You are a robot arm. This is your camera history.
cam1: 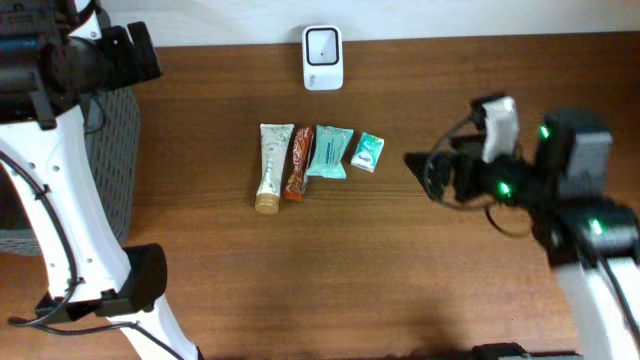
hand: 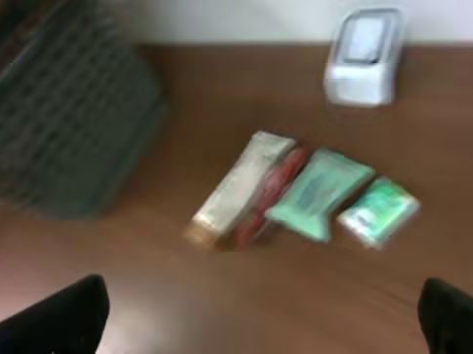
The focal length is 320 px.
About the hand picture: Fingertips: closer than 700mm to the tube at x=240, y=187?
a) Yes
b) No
a
